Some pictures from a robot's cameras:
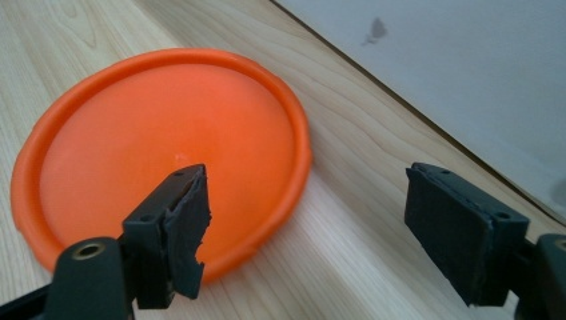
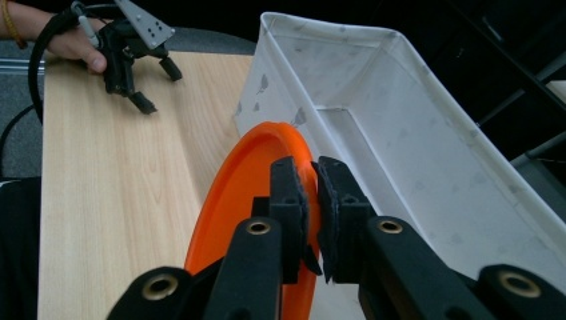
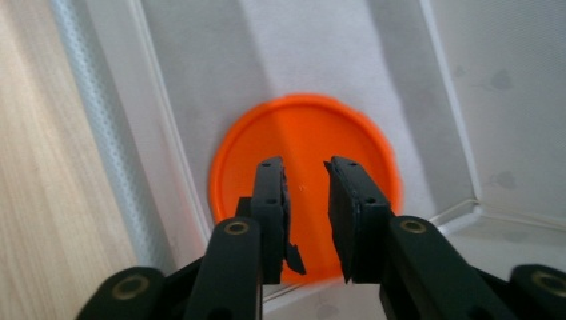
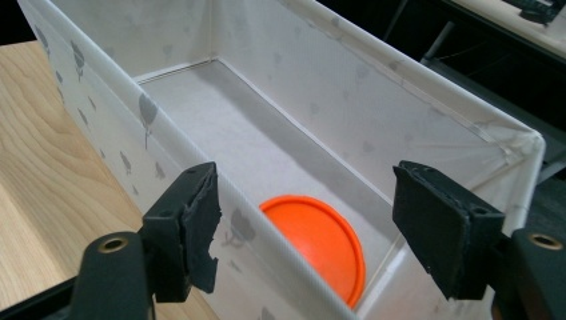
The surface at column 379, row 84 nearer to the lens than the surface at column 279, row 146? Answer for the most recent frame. yes
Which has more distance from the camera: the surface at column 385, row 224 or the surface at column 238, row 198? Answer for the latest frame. the surface at column 385, row 224
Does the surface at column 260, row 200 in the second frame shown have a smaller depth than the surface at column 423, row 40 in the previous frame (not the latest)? yes
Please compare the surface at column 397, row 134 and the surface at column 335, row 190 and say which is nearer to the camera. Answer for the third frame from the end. the surface at column 335, row 190
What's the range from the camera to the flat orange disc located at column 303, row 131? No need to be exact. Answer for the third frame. 261 mm
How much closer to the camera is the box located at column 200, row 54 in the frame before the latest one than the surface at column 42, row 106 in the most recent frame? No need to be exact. 139 mm
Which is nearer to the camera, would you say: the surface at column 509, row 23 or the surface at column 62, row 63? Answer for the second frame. the surface at column 62, row 63
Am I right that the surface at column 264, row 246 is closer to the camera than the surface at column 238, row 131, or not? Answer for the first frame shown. yes
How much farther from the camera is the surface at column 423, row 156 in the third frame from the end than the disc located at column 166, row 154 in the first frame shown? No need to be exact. 326 mm
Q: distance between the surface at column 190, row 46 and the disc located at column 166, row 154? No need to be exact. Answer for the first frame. 100 mm
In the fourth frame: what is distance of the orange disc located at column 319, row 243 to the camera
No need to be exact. 345 mm
